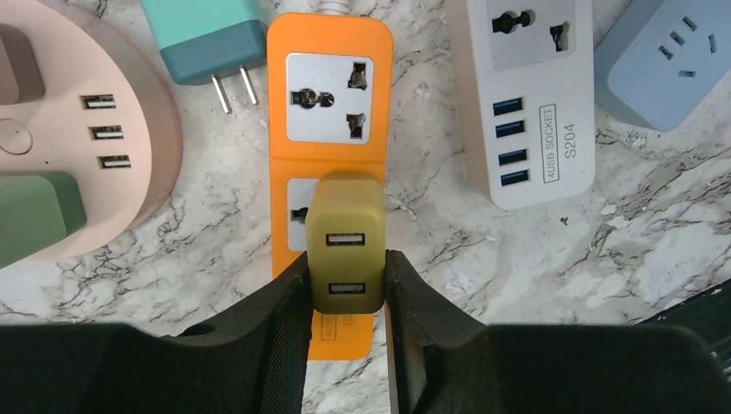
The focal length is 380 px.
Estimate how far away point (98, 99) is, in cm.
14.7
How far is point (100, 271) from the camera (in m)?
0.199
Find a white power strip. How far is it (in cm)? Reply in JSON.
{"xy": [524, 68], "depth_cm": 14.9}
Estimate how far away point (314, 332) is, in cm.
17.9
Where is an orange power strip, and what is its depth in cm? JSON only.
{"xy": [303, 32], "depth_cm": 14.0}
